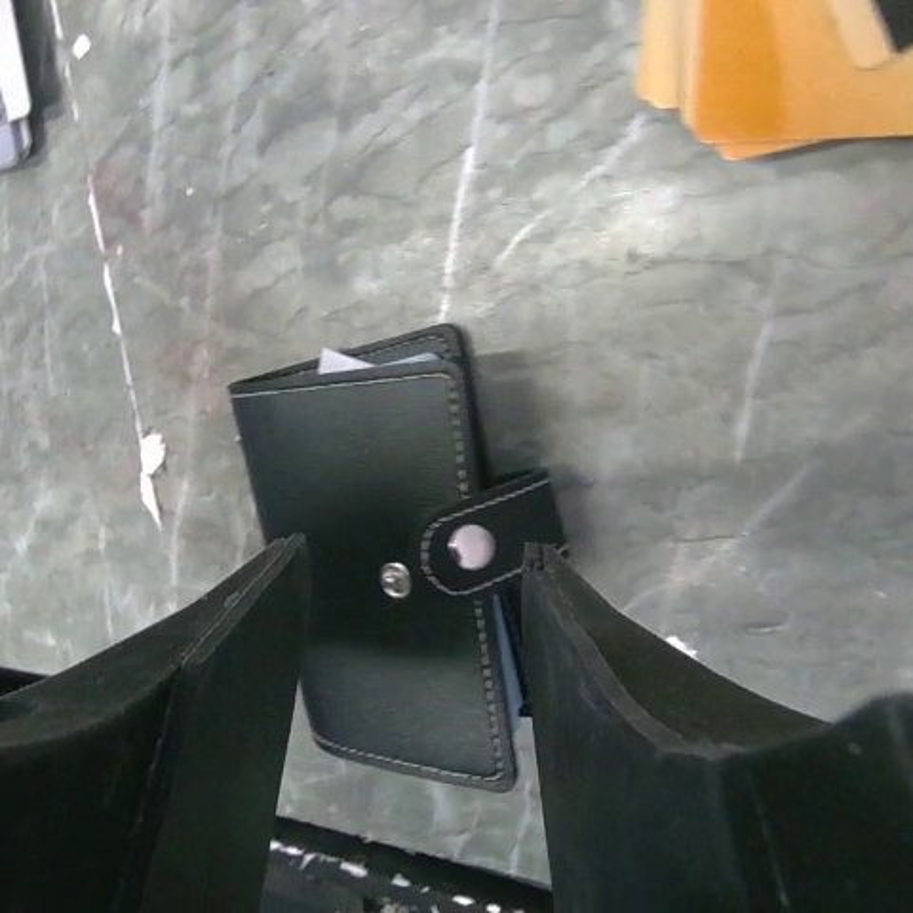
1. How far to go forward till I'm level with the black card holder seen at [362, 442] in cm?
about 5.0cm
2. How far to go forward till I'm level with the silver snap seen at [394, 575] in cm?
about 2.6cm
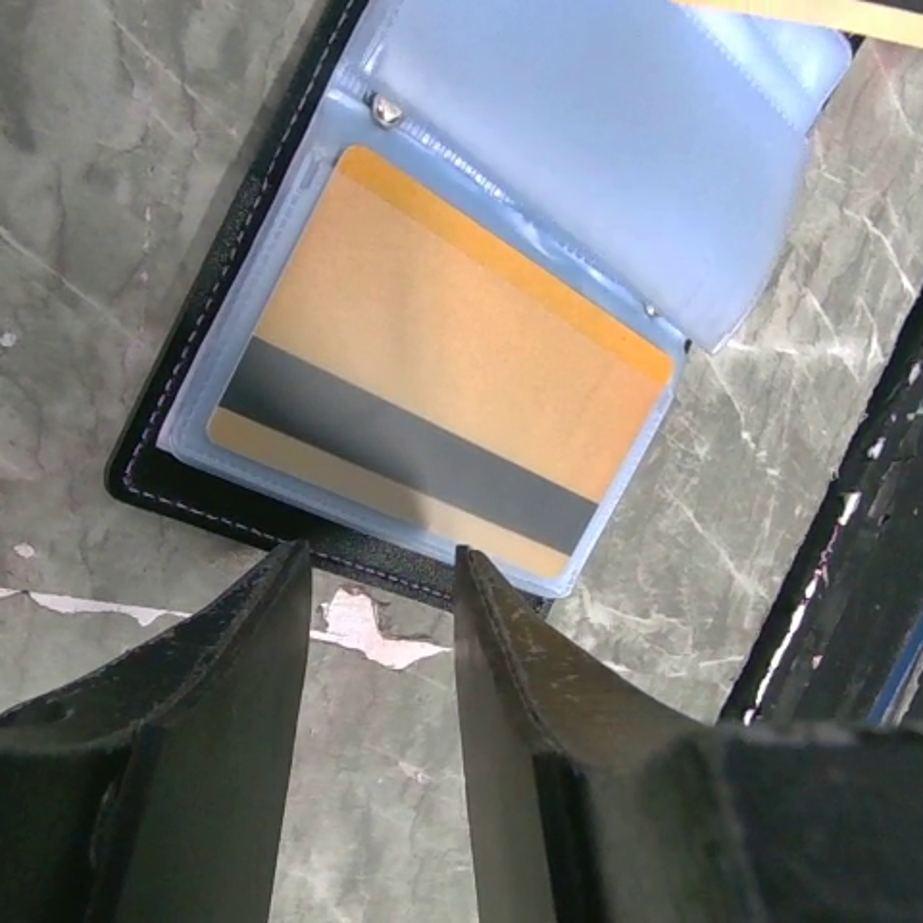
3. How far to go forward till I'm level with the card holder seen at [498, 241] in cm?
about 4.5cm
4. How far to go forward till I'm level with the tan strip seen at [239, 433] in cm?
about 1.1cm
